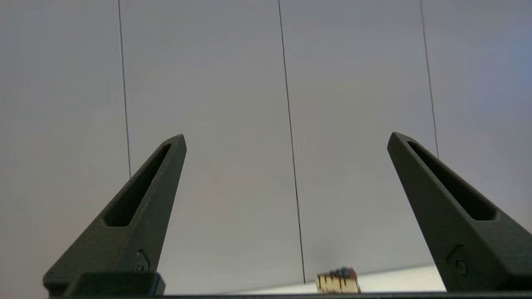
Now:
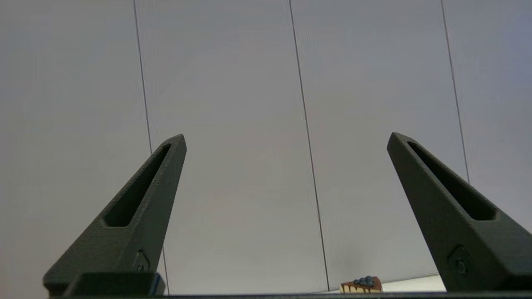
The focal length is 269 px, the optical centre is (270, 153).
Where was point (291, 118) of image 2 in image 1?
[273, 108]
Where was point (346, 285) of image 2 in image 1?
[321, 275]
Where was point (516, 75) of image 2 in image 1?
[484, 80]
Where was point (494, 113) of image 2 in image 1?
[465, 114]
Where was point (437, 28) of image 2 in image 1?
[416, 30]
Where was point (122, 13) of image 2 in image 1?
out of view
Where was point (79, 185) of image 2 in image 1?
[44, 166]
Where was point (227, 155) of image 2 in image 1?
[206, 141]
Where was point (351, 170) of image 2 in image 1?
[331, 162]
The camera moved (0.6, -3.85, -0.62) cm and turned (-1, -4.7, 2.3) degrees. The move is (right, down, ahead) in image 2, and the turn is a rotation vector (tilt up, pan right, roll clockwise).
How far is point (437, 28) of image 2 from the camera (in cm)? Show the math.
In image 1: (416, 30)
Lens distortion: small
Without the rotation = (416, 30) rotated by (1, 4.7, -2.3) degrees = (442, 11)
Shift in y = 11 - 28 = -17 px
Pixels from centre = 11 - 153 = -142 px
Depth = (focal length * move down - pixels from centre * move ahead) / shift = (269 * (-3.85) - (-142) * (-0.62)) / (-17) = (-1035.65 - 88.04) / (-17) = -1123.69 / (-17) = 66.1 cm
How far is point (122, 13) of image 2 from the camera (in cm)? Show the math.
In image 1: out of view, so can't triangulate
Depth ~ 61.0 cm
